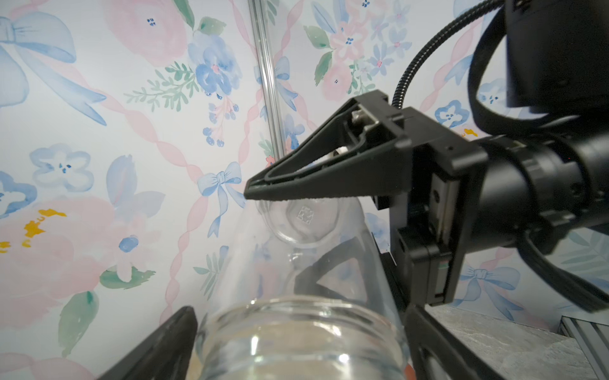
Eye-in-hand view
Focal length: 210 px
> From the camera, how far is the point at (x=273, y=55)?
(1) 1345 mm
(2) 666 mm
2
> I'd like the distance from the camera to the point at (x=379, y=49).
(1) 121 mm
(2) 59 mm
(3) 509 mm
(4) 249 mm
3
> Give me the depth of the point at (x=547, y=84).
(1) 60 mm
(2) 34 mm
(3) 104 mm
3
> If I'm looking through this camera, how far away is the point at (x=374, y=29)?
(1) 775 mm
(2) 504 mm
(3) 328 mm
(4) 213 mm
2
